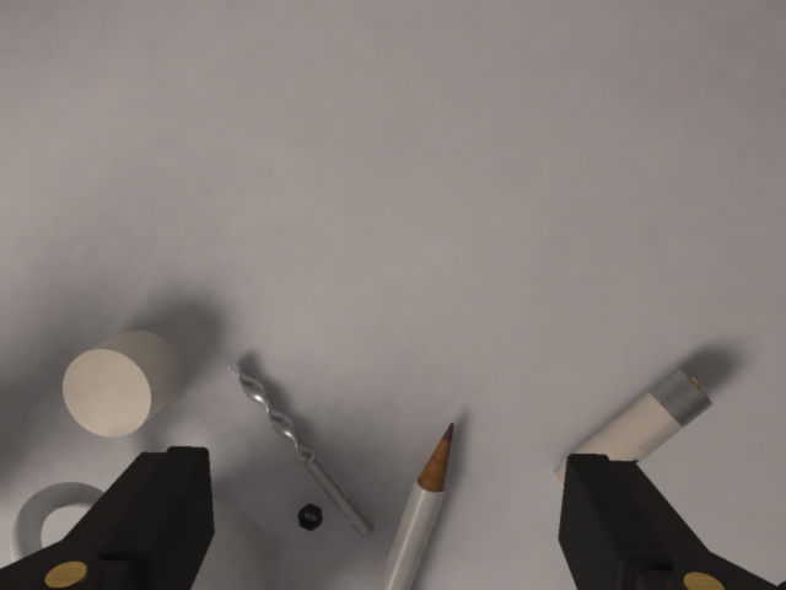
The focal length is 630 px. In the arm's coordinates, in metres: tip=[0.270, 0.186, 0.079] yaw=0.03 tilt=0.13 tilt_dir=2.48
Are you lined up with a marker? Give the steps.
Marker: at (418, 519)
Going straight down, the gripper lands at: (426, 309)
Error right in the image ≈ 0.000 m
Error up in the image ≈ -0.087 m
Image right, in the arm's axes = (cos(yaw), sin(yaw)) = (cos(0.03), sin(0.03)) = (1.000, 0.030)
Image up, in the arm's axes = (-sin(yaw), cos(yaw)) = (-0.030, 1.000)
Move = error right × image right + error up × image up = 0.000 × (1.000, 0.030) + (-0.087) × (-0.030, 1.000) = (0.003, -0.087) m
New position = tip + move = (0.270, 0.186) + (0.003, -0.087) = (0.273, 0.099) m
Length of the move = √(0.003² + (-0.087)²) = 0.087 m
Lined up (within 0.02 m)? 0.087 ≥ 0.02, so no
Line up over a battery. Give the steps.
Battery: at (647, 422)
Going straight down, the gripper lands at: (426, 309)
Error right in the image ≈ 0.087 m
Error up in the image ≈ -0.037 m
Image right, in the arm's axes = (cos(yaw), sin(yaw)) = (cos(0.03), sin(0.03)) = (1.000, 0.030)
Image up, in the arm's axes = (-sin(yaw), cos(yaw)) = (-0.030, 1.000)
Move = error right × image right + error up × image up = 0.087 × (1.000, 0.030) + (-0.037) × (-0.030, 1.000) = (0.088, -0.034) m
New position = tip + move = (0.270, 0.186) + (0.088, -0.034) = (0.358, 0.152) m
Length of the move = √(0.088² + (-0.034)²) = 0.094 m
Lined up before moving (within 0.02 m)? 0.094 ≥ 0.02, so no
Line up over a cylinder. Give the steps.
Cylinder: at (122, 382)
Going straight down, the gripper lands at: (426, 309)
Error right in the image ≈ -0.117 m
Error up in the image ≈ -0.029 m
Image right, in the arm's axes = (cos(yaw), sin(yaw)) = (cos(0.03), sin(0.03)) = (1.000, 0.030)
Image up, in the arm's axes = (-sin(yaw), cos(yaw)) = (-0.030, 1.000)
Move = error right × image right + error up × image up = -0.117 × (1.000, 0.030) + (-0.029) × (-0.030, 1.000) = (-0.116, -0.033) m
New position = tip + move = (0.270, 0.186) + (-0.116, -0.033) = (0.154, 0.153) m
Length of the move = √((-0.116)² + (-0.033)²) = 0.121 m
Lined up before moving (within 0.02 m)? 0.121 ≥ 0.02, so no
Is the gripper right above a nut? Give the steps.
Nut: at (307, 523)
Going straight down, the gripper lands at: (426, 309)
Error right in the image ≈ -0.050 m
Error up in the image ≈ -0.100 m
Image right, in the arm's axes = (cos(yaw), sin(yaw)) = (cos(0.03), sin(0.03)) = (1.000, 0.030)
Image up, in the arm's axes = (-sin(yaw), cos(yaw)) = (-0.030, 1.000)
Move = error right × image right + error up × image up = -0.050 × (1.000, 0.030) + (-0.100) × (-0.030, 1.000) = (-0.047, -0.102) m
New position = tip + move = (0.270, 0.186) + (-0.047, -0.102) = (0.223, 0.084) m
Length of the move = √((-0.047)² + (-0.102)²) = 0.112 m
Lined up (within 0.02 m)? 0.112 ≥ 0.02, so no
